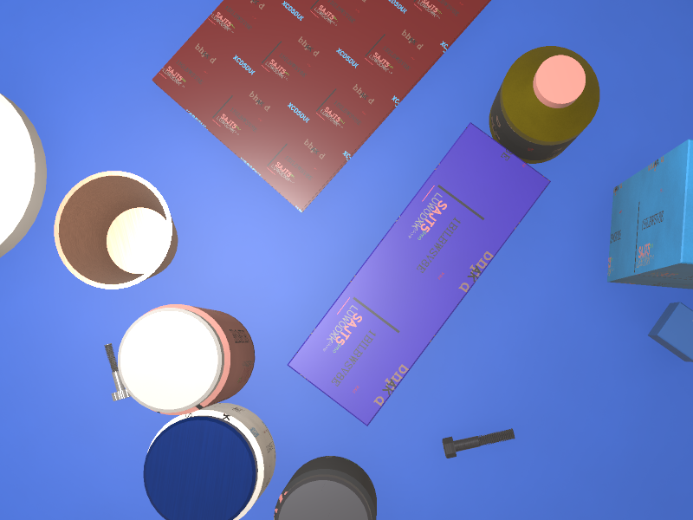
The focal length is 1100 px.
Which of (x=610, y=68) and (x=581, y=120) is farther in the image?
(x=610, y=68)

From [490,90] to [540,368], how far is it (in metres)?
0.203

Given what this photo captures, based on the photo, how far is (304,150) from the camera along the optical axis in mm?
785

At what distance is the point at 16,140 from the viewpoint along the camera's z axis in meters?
0.769

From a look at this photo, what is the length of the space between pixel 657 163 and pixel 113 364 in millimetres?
394

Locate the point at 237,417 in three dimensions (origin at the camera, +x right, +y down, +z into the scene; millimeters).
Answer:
(-70, 102, 712)

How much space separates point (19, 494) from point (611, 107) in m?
0.507

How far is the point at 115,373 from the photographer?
780 millimetres

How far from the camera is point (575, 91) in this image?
2.186 feet

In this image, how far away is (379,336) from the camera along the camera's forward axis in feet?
2.365

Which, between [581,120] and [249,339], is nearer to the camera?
[581,120]

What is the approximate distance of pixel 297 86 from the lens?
788mm

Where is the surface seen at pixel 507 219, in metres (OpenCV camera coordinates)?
(0.106, -0.026, 0.724)

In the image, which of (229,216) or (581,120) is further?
(229,216)

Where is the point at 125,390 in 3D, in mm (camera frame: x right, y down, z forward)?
(-156, 92, 776)

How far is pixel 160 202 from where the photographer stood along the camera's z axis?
2.342 ft

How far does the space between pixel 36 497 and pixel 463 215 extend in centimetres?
36.3

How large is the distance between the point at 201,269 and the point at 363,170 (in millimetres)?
137

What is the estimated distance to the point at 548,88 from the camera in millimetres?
667

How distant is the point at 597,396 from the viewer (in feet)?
2.551

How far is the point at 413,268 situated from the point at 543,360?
13.0 cm
